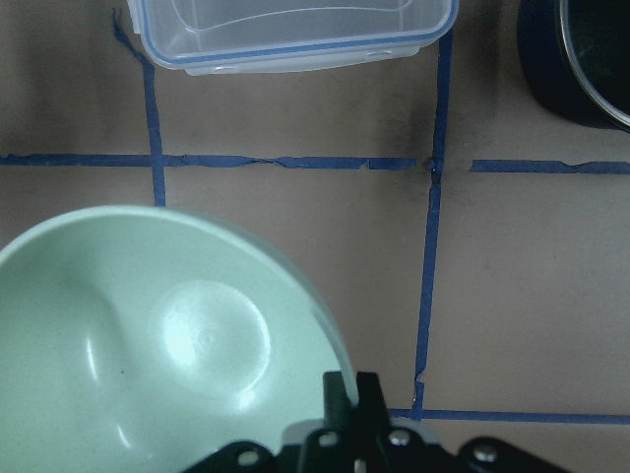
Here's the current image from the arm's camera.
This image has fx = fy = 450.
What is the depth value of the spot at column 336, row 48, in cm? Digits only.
29.1

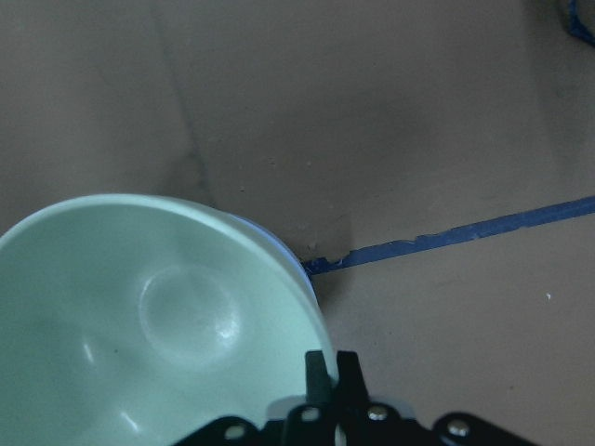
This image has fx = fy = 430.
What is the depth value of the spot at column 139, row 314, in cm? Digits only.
20.2

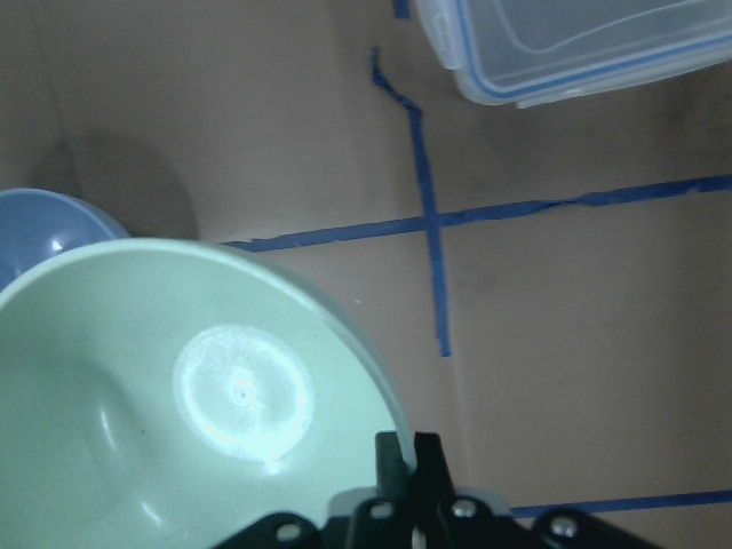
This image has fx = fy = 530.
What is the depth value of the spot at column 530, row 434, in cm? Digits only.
40.4

